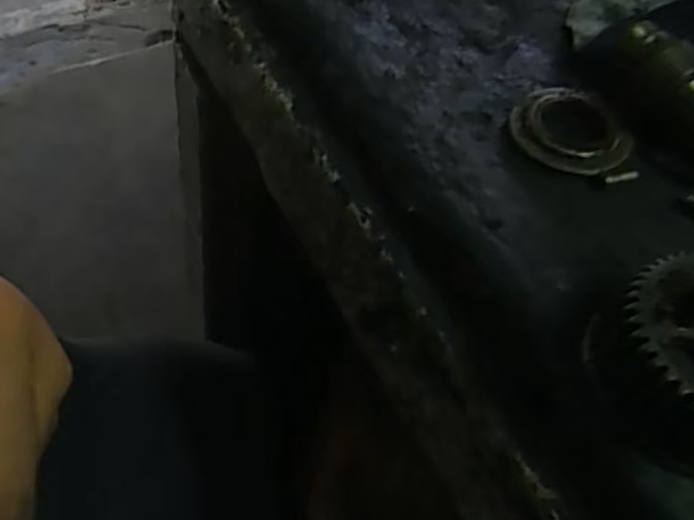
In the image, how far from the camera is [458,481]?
0.268 metres

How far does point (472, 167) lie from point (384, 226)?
0.042 metres

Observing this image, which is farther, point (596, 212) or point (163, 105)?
point (163, 105)

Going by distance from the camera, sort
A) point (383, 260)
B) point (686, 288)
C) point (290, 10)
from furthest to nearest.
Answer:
point (290, 10) > point (383, 260) > point (686, 288)

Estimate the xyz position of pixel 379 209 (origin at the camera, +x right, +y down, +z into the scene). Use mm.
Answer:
(13, -21, 279)

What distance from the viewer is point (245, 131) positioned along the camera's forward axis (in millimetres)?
357

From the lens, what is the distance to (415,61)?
31.1cm

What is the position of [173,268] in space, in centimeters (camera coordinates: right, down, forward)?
(-31.1, 1.6, 117.5)

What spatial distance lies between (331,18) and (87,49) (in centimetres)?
176.9

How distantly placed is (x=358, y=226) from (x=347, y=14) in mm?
109

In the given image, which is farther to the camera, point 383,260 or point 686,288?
point 383,260

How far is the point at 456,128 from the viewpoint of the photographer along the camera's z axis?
0.951 feet

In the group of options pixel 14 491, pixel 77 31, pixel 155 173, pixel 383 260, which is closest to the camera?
pixel 14 491

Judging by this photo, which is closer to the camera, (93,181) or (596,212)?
(596,212)

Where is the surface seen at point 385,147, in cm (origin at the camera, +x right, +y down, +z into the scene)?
(1.6, -4.7, 28.3)

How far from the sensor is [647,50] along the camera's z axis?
0.286 meters

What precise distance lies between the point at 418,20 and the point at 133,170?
1137 millimetres

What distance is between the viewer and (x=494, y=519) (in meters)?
0.254

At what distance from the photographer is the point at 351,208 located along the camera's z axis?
287 mm

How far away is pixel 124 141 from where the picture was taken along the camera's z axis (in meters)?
1.390

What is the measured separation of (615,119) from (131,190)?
1178 mm

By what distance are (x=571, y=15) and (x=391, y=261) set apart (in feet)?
0.532

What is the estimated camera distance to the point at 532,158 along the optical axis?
28.1 cm
